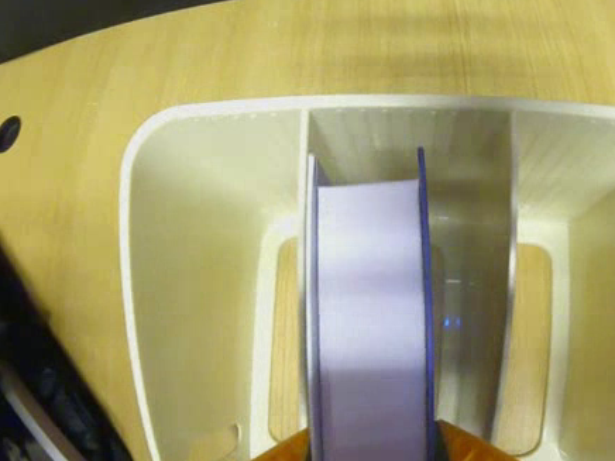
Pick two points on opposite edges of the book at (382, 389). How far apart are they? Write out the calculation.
Physical span ≈ 4.0 cm
Opposite edges: (309, 391), (433, 389)
Span in the image = √((433 − 309)² + (391 − 389)²) = 124 px
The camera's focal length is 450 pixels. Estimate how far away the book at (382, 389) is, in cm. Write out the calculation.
Distance = focal length × physical span / span in the image = 450 × 4.0 / 124 = 14.5 cm
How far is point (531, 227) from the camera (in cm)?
31.1
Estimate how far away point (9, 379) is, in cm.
31.6
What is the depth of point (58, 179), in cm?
39.5
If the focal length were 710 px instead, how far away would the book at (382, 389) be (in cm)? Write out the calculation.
Distance = focal length × physical span / span in the image = 710 × 4.0 / 124 = 22.9 cm
